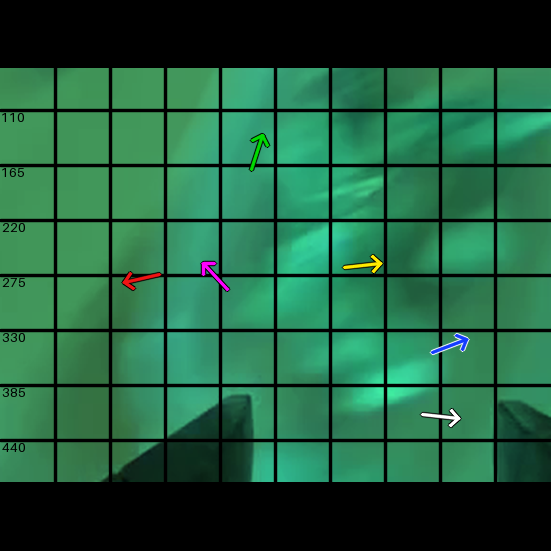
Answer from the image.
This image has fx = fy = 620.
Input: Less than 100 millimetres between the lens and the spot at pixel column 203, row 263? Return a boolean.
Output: false
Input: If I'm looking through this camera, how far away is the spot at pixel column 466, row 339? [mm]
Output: 194 millimetres
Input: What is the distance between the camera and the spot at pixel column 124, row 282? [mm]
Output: 186 millimetres
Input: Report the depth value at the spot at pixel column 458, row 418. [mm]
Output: 192 millimetres
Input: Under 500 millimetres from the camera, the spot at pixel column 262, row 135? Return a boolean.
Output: true
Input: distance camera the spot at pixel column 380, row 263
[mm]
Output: 193 millimetres
